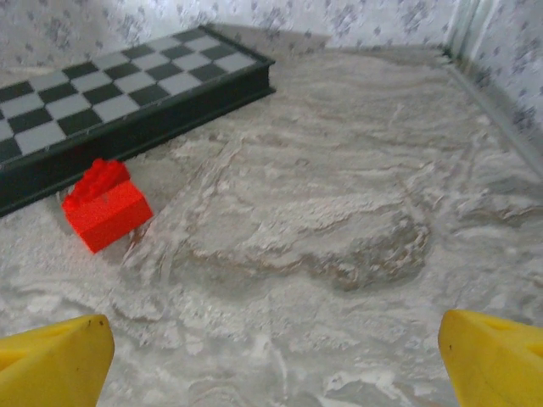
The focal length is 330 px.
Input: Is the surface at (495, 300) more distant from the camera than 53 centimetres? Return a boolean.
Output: False
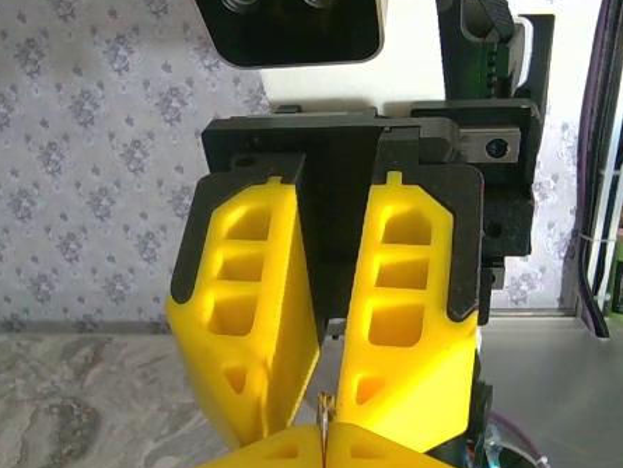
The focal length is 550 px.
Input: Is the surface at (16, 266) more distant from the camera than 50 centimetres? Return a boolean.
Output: True
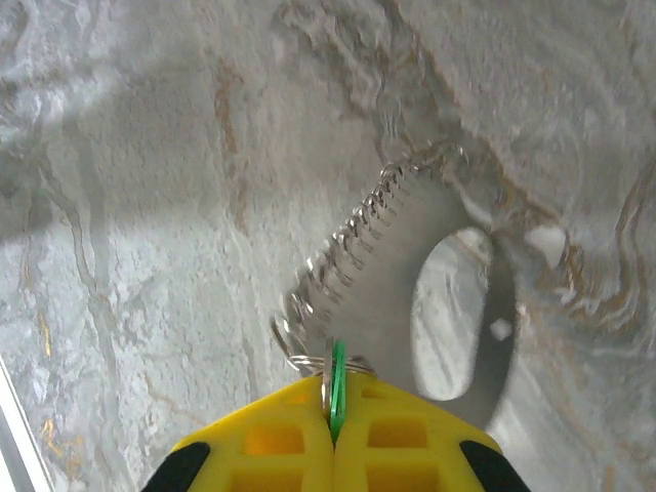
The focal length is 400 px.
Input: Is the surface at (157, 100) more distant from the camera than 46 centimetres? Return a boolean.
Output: False
